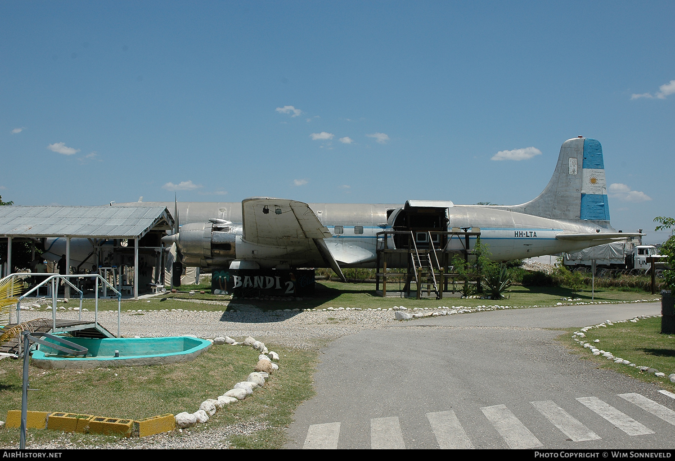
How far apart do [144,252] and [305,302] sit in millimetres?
9501

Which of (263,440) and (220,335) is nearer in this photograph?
(263,440)

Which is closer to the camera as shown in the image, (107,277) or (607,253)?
(107,277)

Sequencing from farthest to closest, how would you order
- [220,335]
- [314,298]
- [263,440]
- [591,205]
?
[591,205], [314,298], [220,335], [263,440]

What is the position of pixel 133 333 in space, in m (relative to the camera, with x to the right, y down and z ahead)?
(-4.85, 2.46, 10.95)

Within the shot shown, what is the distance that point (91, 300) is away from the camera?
59.4ft

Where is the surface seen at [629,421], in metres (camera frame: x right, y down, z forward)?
(3.35, 2.19, 5.28)

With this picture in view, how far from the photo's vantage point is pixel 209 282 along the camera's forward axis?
28609mm

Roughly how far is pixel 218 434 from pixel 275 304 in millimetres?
12998

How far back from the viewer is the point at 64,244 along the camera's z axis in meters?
22.6

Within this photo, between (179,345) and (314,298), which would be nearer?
(179,345)

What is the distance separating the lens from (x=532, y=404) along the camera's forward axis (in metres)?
5.95

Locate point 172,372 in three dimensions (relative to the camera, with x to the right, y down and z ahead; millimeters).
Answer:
(-2501, 2154, 6953)

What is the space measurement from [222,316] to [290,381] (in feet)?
27.2

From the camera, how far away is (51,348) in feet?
23.4

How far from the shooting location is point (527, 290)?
25.0 metres

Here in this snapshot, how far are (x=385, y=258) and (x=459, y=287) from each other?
227 inches

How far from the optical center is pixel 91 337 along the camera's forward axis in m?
8.84

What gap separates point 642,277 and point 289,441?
27309mm

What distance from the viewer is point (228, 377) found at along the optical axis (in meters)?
7.10

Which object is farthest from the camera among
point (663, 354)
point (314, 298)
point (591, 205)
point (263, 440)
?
point (591, 205)

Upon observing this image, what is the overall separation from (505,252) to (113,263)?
1882cm

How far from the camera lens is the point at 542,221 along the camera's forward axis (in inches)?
898
